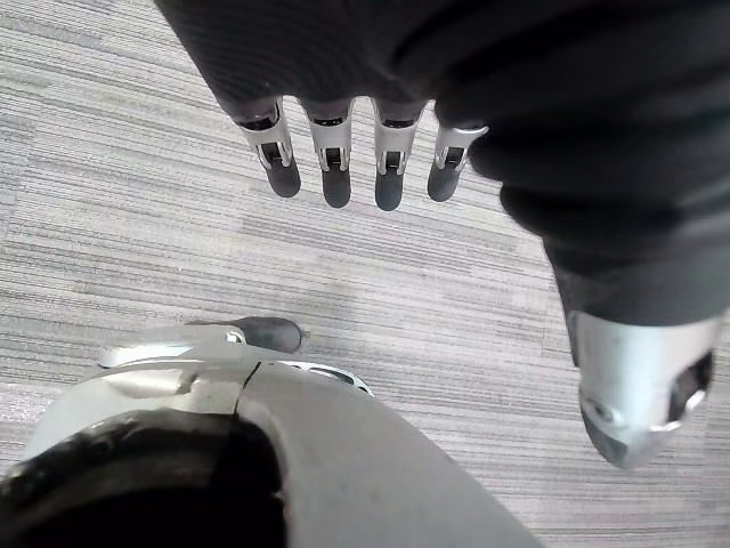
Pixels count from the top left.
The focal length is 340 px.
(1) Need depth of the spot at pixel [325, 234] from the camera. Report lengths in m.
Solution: Roughly 0.579 m from the viewpoint.
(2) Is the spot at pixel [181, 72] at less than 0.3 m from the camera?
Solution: no
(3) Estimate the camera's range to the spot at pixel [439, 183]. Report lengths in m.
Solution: Somewhere near 0.165 m.
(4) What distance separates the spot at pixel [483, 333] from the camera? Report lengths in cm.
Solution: The depth is 64.5 cm.
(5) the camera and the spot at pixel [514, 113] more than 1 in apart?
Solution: yes
